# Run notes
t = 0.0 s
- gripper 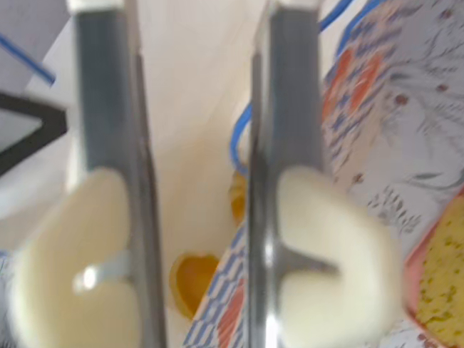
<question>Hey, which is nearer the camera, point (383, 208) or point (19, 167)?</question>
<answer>point (19, 167)</answer>
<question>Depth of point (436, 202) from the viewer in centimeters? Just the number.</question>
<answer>46.9</answer>
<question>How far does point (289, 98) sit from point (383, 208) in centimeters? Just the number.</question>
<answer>44.9</answer>
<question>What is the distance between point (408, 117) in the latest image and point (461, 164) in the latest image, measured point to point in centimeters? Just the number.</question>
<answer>7.2</answer>
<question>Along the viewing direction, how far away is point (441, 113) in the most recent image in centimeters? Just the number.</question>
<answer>50.3</answer>
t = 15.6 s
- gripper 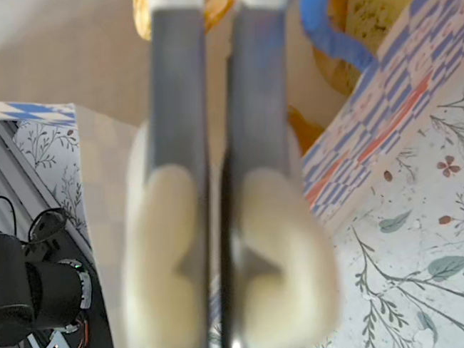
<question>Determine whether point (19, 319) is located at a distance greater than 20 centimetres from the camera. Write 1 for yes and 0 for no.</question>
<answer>1</answer>
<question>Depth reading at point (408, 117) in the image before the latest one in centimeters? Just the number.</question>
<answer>51.5</answer>
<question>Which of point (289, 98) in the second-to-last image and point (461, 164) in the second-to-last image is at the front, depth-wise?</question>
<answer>point (289, 98) in the second-to-last image</answer>
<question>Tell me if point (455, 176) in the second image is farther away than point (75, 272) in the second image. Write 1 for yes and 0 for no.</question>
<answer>0</answer>
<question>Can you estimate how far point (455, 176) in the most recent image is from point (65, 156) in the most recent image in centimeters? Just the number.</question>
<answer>42.4</answer>
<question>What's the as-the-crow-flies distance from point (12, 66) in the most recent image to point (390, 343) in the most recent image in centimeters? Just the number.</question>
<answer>29.9</answer>
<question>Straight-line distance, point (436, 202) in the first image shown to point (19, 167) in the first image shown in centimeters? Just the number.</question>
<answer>37.6</answer>
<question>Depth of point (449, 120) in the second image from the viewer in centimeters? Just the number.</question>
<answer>35.3</answer>
